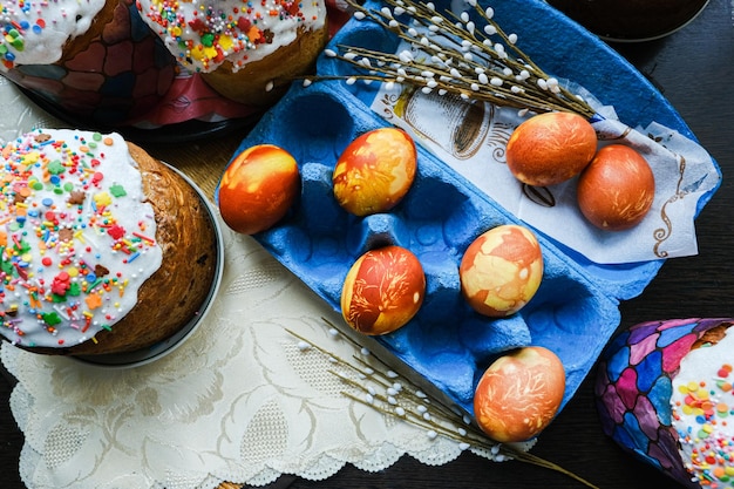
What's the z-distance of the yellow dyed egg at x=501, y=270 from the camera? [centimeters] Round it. ~53 centimeters
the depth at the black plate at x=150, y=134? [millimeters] ~593 millimeters
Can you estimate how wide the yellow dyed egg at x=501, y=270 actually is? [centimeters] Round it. ~4 centimeters
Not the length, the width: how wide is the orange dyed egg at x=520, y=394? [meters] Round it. ~0.04 meters
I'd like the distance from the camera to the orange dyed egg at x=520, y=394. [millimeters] ~531 millimeters
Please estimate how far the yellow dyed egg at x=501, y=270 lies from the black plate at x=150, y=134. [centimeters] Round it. ~23 centimeters
